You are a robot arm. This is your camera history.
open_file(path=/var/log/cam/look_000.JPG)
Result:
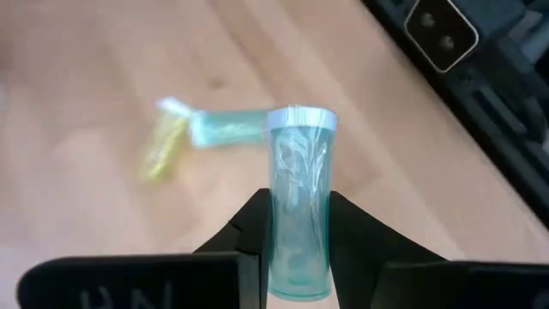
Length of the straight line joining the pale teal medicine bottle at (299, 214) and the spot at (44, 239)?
263 millimeters
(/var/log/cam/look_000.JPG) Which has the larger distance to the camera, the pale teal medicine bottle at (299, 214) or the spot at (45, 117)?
the spot at (45, 117)
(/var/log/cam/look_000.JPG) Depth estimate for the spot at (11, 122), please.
264 millimeters
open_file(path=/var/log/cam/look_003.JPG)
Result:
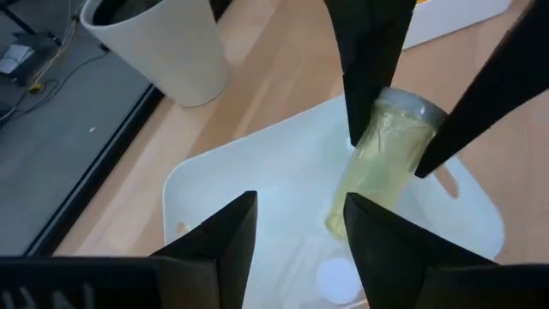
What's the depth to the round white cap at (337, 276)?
167 millimeters
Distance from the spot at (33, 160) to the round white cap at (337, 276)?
2429 millimeters
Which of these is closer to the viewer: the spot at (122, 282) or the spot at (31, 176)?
the spot at (122, 282)
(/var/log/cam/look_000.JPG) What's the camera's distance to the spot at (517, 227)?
172 millimeters
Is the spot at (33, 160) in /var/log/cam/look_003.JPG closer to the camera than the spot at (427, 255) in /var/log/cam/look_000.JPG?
nope
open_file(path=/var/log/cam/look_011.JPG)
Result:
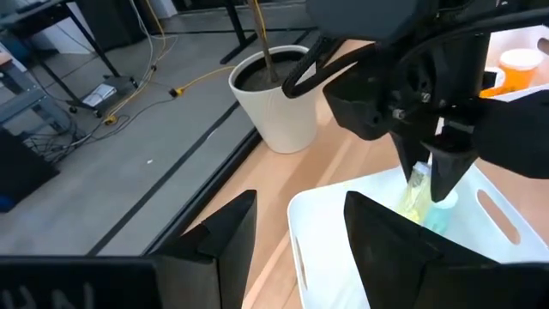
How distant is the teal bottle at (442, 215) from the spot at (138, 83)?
3501 millimeters
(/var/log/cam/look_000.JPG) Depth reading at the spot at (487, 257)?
173 millimeters
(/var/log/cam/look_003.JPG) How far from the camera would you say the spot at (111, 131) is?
375 millimeters
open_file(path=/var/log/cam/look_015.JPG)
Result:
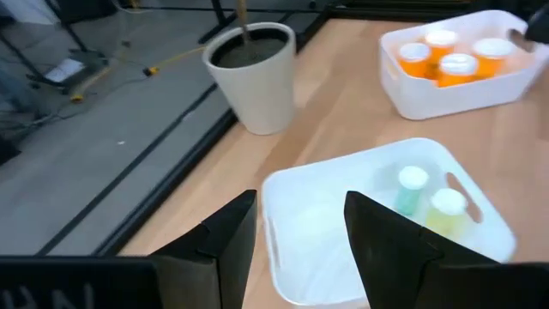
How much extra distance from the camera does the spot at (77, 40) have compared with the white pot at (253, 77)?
2537 millimeters
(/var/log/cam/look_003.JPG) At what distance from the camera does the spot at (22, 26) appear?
2632 millimeters
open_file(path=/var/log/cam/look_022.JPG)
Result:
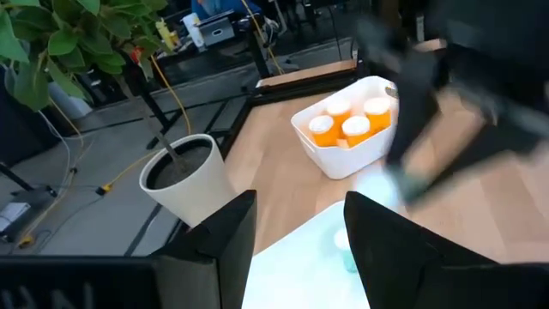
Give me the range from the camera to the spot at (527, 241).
313 millimeters
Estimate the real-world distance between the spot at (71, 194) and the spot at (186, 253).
3334 millimeters
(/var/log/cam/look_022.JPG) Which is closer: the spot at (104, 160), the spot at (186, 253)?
the spot at (186, 253)
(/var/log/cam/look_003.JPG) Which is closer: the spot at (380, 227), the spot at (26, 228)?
the spot at (380, 227)
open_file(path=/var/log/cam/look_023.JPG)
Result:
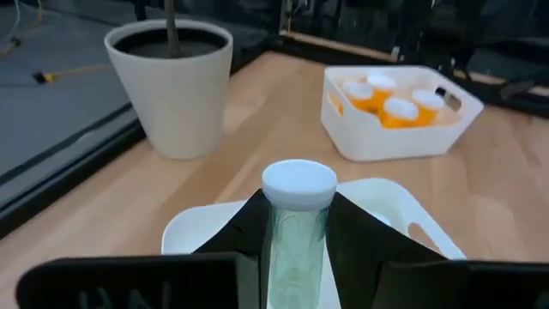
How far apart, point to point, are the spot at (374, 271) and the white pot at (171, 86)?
271 millimeters
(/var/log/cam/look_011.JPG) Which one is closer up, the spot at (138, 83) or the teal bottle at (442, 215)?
the teal bottle at (442, 215)
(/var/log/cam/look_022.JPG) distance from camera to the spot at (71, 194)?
2704 millimeters
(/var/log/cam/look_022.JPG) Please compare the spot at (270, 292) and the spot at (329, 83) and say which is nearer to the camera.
the spot at (270, 292)
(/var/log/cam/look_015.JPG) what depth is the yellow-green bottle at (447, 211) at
263 millimeters
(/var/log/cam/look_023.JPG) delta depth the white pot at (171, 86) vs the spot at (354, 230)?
205 millimeters
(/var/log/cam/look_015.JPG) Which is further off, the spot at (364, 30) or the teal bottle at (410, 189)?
the spot at (364, 30)
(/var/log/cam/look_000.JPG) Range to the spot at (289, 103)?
211 millimeters
